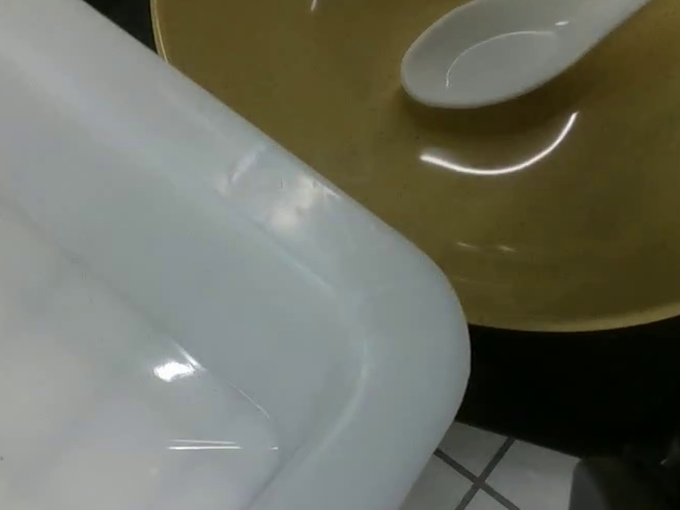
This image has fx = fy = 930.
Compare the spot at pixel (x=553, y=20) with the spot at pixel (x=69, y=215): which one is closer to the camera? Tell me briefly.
Pretty sure it's the spot at pixel (x=69, y=215).

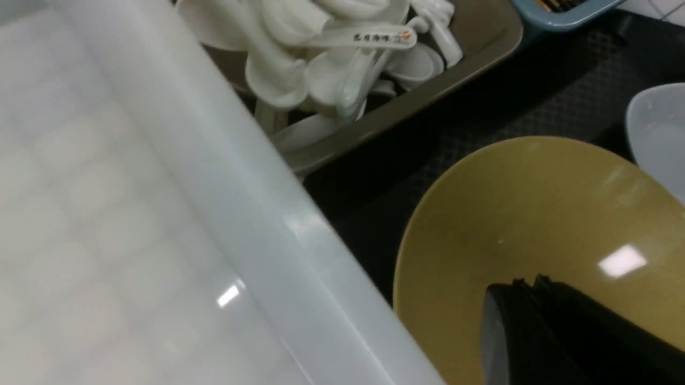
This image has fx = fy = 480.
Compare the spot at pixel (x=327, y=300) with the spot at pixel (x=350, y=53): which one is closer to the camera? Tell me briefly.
Pretty sure it's the spot at pixel (x=327, y=300).

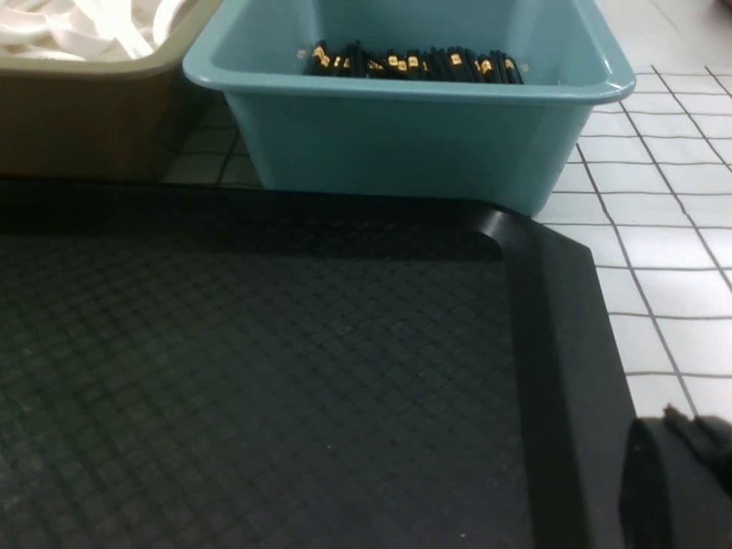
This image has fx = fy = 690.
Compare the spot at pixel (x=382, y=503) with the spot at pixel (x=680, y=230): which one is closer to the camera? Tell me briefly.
Pretty sure it's the spot at pixel (x=382, y=503).

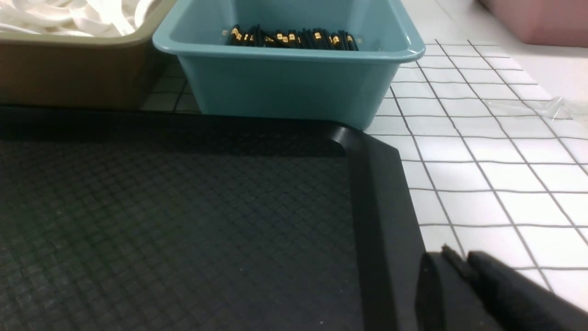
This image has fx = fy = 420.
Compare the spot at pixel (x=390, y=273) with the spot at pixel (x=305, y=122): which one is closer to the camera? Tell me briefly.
Pretty sure it's the spot at pixel (x=390, y=273).

